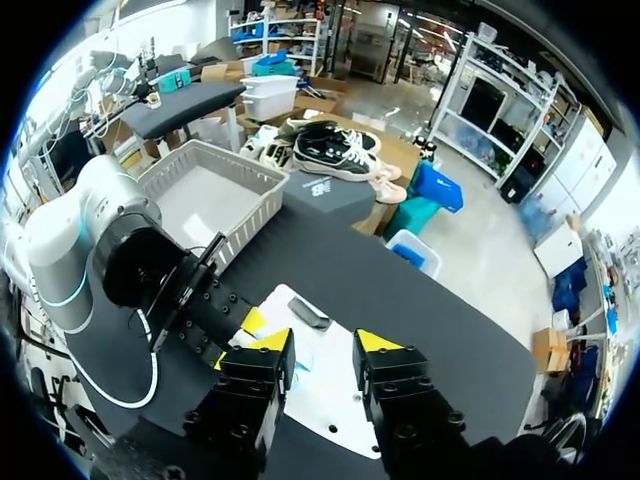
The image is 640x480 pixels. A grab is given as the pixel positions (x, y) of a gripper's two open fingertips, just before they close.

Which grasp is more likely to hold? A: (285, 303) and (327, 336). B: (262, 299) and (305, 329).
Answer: A

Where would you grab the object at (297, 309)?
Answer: [[300, 328], [316, 306]]

